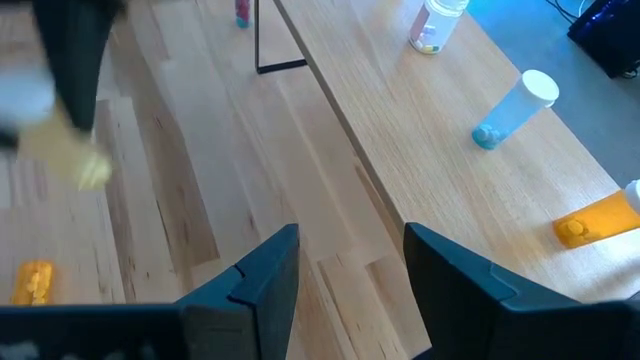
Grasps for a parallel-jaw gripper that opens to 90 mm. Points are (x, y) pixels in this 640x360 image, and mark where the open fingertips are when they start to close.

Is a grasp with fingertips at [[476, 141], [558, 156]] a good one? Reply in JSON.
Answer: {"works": false, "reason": "misses"}

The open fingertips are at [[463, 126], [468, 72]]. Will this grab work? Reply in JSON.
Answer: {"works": false, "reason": "misses"}

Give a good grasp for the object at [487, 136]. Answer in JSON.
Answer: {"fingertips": [[485, 92], [537, 136]]}

